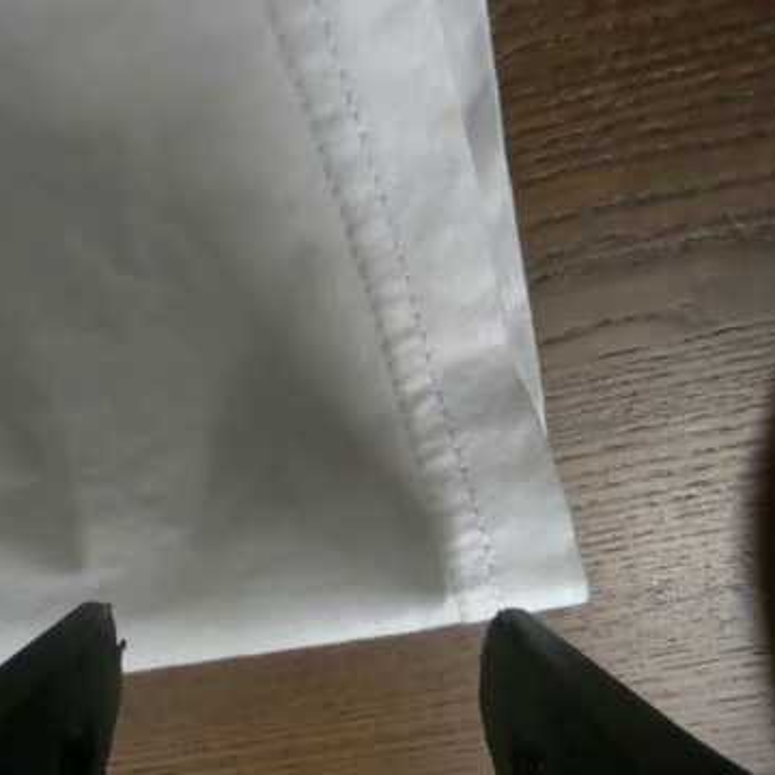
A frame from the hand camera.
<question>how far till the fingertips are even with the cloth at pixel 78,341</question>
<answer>0.037 m</answer>
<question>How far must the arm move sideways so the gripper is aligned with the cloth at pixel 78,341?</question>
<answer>0.037 m to the left</answer>
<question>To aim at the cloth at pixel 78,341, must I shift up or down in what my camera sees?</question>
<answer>Up</answer>
